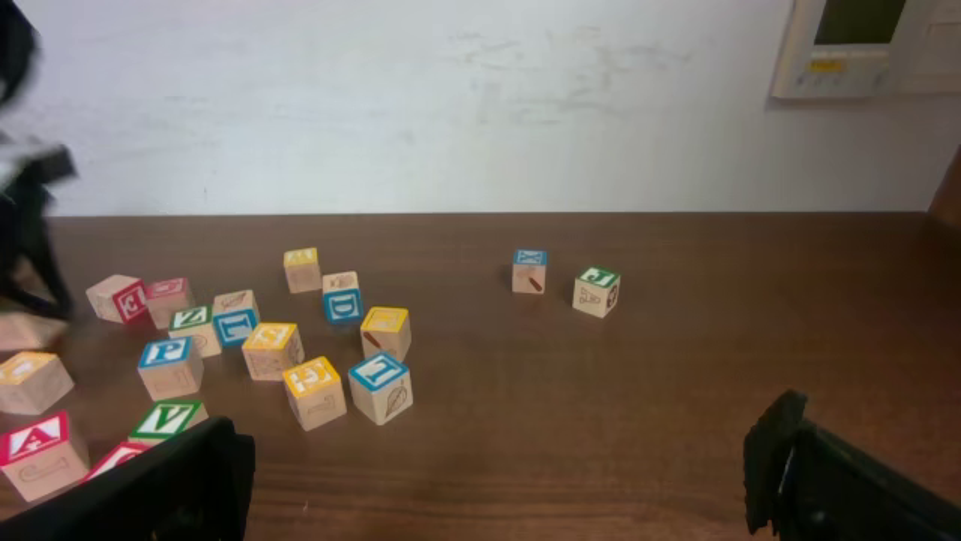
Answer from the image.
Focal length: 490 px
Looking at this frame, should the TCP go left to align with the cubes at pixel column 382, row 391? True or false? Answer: true
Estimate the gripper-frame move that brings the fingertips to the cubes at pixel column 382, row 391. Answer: left by 0.062 meters, down by 0.130 meters and forward by 0.180 meters
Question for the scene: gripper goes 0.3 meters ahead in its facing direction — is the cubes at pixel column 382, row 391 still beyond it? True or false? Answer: false
